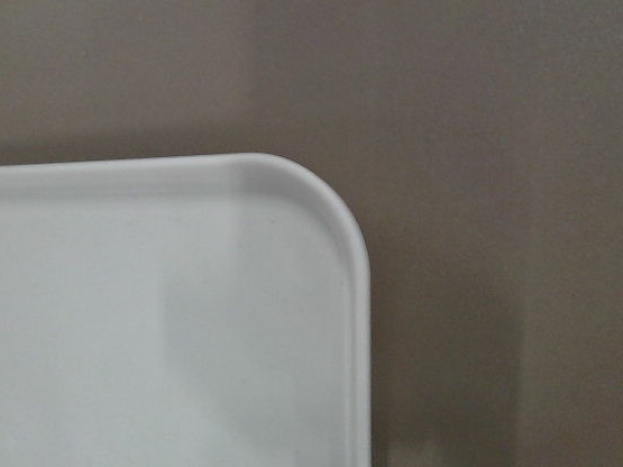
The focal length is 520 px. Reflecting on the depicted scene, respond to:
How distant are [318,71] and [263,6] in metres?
0.03

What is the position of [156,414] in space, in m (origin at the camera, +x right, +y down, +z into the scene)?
(-0.053, 0.063, 0.179)

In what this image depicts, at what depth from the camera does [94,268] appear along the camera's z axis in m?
0.19

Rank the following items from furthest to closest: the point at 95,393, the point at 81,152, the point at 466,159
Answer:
the point at 81,152 → the point at 95,393 → the point at 466,159

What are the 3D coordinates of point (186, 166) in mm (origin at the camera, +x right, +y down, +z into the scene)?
(-41, -22, 171)

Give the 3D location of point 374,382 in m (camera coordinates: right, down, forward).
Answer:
(0.021, 0.049, 0.170)

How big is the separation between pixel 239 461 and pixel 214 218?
8.0 cm

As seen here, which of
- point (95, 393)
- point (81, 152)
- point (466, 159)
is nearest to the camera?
point (466, 159)

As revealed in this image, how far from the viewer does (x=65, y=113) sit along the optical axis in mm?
210

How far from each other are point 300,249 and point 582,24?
10.4 cm

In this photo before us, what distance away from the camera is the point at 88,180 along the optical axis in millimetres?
184

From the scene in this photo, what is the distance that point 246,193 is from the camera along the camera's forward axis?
0.545 feet

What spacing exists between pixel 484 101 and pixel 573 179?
0.03 meters

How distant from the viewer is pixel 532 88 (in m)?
0.15

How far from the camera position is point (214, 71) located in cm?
18.6

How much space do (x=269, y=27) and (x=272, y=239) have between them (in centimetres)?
7.4

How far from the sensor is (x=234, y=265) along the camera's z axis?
17.0 cm

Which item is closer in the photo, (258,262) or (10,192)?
(258,262)

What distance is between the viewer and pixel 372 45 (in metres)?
0.17

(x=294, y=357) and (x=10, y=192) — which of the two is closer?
(x=294, y=357)

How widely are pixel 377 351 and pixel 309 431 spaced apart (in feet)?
0.11

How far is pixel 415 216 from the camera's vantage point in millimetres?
163

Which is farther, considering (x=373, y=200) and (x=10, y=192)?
(x=10, y=192)
